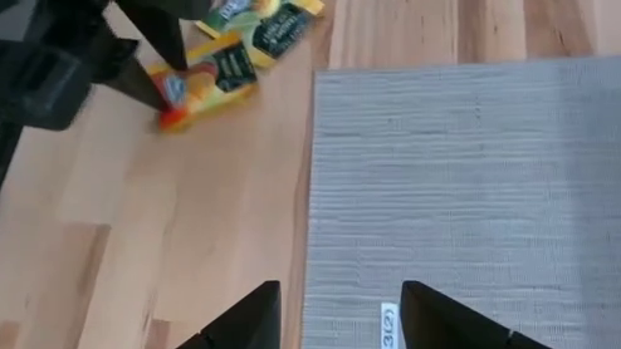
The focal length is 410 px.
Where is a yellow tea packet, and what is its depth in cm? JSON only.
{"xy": [216, 82], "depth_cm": 29.2}
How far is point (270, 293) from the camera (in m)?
0.096
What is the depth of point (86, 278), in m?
0.261
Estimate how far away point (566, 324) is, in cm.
21.6
